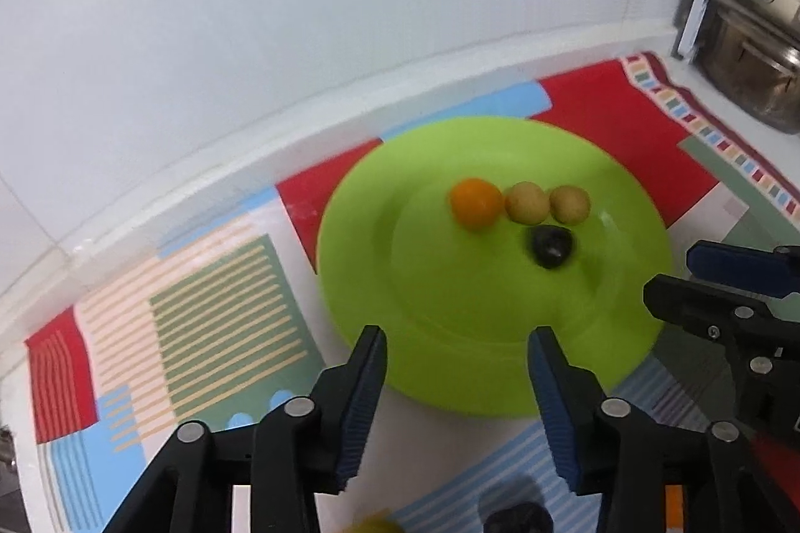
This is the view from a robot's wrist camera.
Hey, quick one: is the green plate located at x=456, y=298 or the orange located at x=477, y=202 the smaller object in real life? The orange
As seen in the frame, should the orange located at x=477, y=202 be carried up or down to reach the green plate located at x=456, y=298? Down
